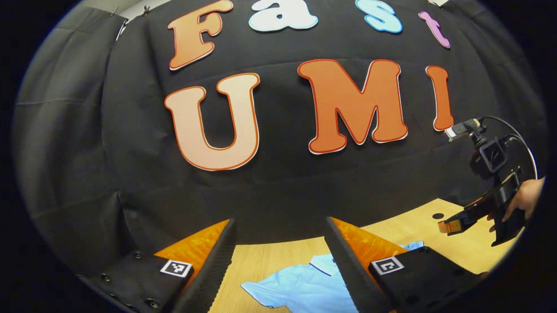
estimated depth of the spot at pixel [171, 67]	49.7 cm.
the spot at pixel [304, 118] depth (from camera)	52.4 cm.
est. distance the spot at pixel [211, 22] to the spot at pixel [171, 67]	24.4 cm.
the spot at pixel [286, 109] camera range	52.0 cm.
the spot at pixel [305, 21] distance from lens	43.8 cm.
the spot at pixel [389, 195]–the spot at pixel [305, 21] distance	77.6 cm.
